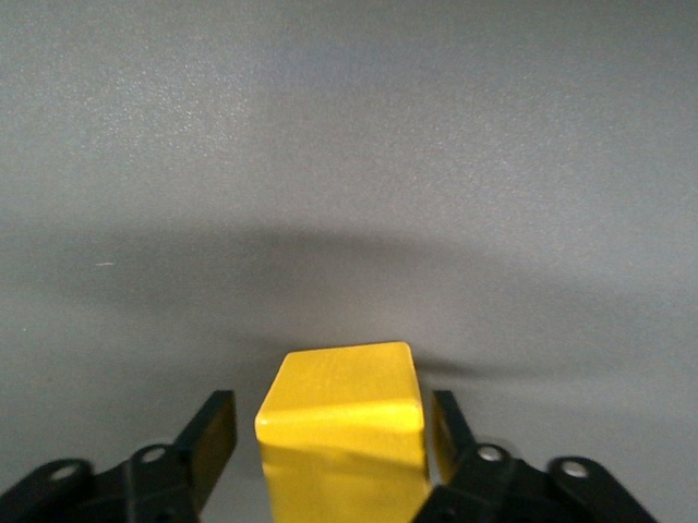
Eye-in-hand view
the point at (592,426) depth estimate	6.8 in
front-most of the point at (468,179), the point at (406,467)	The point at (406,467)
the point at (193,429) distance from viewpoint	5.0 in
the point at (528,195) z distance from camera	6.2 in
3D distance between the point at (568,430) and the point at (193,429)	5.8 in
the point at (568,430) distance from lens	6.8 in
